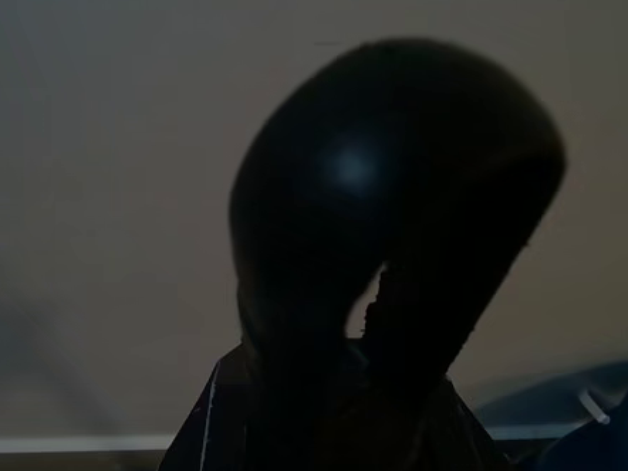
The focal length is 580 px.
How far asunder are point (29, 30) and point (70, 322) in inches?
9.16

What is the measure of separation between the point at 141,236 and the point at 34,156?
0.08m

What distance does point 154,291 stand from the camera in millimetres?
370

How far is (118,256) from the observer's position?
1.103ft

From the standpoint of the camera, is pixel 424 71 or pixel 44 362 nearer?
pixel 424 71

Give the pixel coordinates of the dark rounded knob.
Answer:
(390, 246)

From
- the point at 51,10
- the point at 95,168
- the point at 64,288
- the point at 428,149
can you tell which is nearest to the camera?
the point at 428,149

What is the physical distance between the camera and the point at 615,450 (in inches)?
18.85

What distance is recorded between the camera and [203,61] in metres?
0.24

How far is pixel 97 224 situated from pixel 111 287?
0.06 metres

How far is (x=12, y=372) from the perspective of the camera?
449 millimetres

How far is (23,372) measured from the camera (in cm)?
45.0

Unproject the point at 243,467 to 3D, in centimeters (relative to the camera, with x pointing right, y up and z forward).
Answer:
(-0.8, -2.8, 6.7)

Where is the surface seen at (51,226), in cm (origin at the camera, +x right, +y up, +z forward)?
(-14.6, 0.5, 31.0)

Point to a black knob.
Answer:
(382,203)

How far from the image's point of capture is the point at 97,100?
0.811 feet

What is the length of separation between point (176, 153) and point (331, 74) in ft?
0.77

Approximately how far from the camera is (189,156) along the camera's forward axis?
27.9 centimetres
